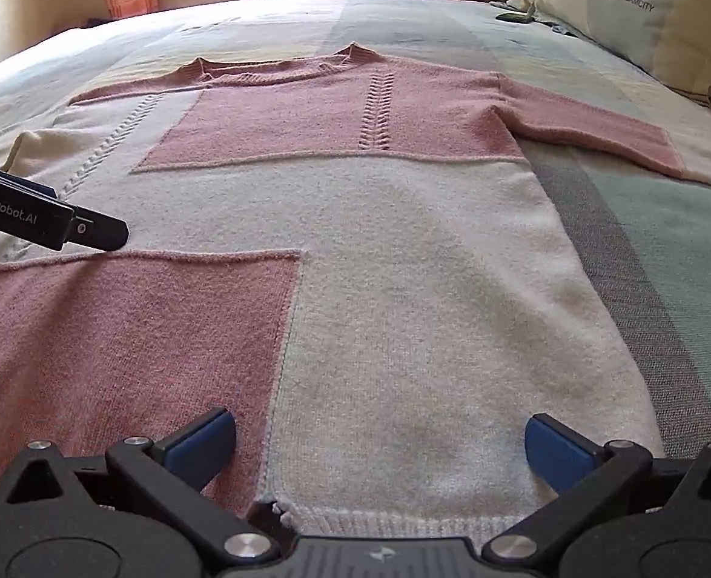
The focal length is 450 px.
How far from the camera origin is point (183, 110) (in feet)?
1.26

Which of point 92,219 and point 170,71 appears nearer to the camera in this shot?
point 92,219

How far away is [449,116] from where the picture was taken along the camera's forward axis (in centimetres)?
34.3

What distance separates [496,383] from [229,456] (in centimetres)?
9.8

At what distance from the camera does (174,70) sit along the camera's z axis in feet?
1.68

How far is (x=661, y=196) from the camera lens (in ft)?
0.92

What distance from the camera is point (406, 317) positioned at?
186 mm

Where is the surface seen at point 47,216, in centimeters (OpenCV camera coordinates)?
(-13.0, -3.2, 15.7)

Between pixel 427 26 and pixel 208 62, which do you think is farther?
pixel 427 26

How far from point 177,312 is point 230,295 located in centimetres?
2.6

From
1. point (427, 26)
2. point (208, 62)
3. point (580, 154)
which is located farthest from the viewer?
point (427, 26)

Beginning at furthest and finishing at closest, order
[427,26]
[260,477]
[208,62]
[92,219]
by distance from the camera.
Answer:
[427,26] → [208,62] → [92,219] → [260,477]

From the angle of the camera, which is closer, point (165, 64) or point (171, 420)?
point (171, 420)

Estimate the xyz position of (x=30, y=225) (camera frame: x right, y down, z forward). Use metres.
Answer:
(-0.137, -0.028, 0.153)

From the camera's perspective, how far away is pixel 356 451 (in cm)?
14.1

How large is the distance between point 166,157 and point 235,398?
221mm

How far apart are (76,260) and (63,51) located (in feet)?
3.41

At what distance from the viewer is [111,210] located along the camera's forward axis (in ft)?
0.83

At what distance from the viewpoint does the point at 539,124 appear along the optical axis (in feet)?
1.10

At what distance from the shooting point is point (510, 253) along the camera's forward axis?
0.710 feet

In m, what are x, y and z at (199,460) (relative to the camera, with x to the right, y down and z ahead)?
(-0.040, 0.043, 0.105)

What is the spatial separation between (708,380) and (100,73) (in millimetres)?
781

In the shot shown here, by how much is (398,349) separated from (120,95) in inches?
17.91
